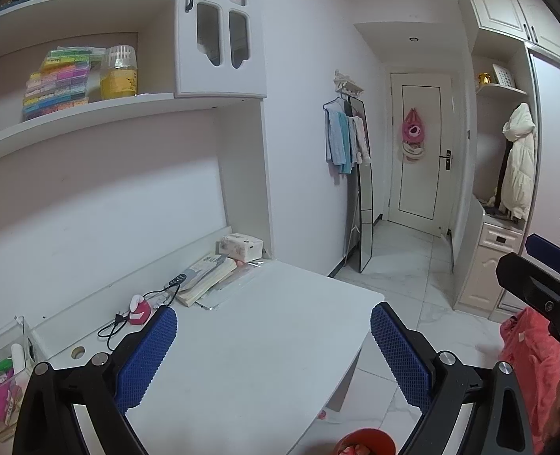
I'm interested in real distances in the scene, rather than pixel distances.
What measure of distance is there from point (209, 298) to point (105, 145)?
1.705 feet

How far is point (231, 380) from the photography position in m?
0.40

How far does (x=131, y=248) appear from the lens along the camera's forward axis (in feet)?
1.98

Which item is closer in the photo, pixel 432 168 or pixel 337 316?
pixel 337 316

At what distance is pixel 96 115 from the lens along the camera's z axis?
0.34 m

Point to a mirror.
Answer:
[364,209]

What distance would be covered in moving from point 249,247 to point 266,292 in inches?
6.57

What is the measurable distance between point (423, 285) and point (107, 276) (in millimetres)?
2120

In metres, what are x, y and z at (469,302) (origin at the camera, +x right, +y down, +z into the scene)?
(1.419, 0.521, 1.332)

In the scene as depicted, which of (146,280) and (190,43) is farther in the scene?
(146,280)

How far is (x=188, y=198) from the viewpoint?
0.74 meters

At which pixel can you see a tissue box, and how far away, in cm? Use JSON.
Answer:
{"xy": [242, 245], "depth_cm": 76.3}

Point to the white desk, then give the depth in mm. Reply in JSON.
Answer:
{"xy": [242, 351], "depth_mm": 476}

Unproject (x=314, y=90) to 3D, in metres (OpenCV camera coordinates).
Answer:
(0.209, -0.815, 1.260)

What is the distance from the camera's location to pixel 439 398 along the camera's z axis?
0.153 ft

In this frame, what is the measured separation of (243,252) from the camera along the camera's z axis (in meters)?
0.76

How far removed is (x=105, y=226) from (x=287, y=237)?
92.2 centimetres

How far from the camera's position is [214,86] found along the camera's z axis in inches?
18.88

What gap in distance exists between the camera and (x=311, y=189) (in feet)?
4.65
